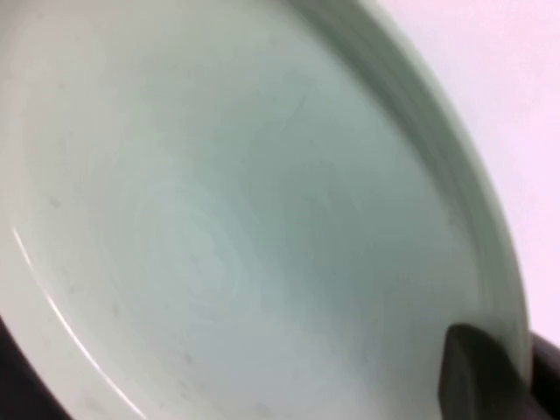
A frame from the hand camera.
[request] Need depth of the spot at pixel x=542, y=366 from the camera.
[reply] roughly 9 cm
